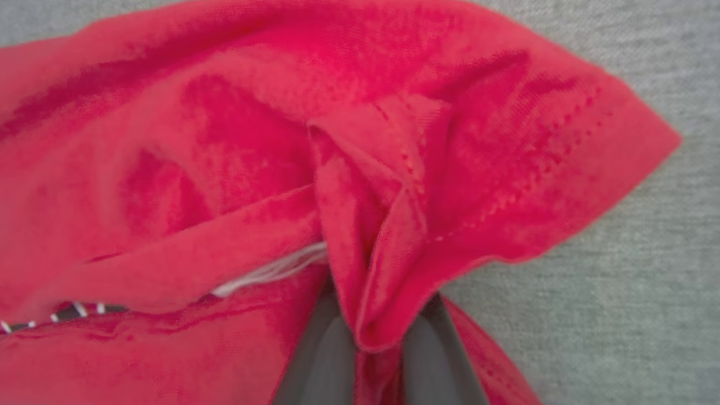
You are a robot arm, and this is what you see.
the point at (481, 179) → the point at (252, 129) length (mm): 60
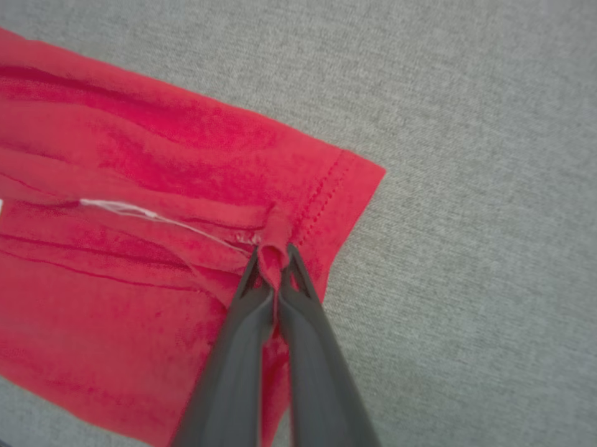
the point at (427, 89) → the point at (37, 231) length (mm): 163
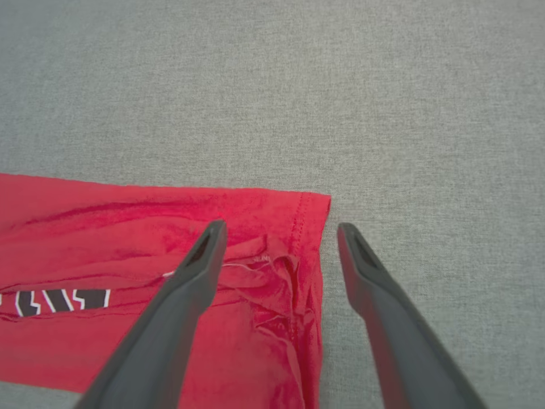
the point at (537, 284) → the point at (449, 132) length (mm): 98
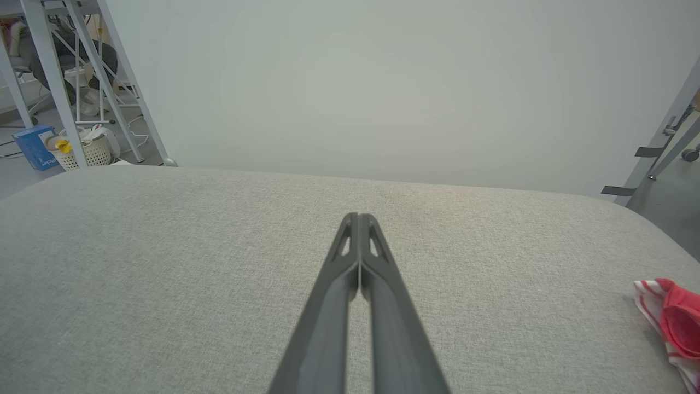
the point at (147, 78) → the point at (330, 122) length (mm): 468
